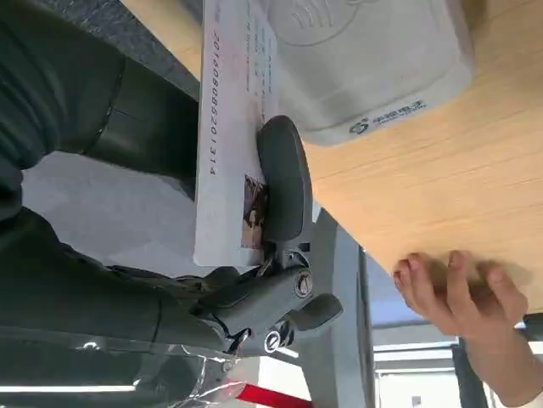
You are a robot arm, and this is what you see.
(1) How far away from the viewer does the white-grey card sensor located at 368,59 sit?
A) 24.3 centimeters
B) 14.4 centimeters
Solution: B
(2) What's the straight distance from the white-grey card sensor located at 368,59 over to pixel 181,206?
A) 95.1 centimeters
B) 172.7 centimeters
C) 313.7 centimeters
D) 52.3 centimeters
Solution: B
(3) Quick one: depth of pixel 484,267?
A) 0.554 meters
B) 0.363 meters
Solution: B
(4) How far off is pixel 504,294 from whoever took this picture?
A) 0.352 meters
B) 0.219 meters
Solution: A
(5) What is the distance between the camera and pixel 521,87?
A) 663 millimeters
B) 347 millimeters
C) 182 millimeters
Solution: C
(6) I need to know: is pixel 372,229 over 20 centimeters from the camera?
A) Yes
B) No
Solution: A
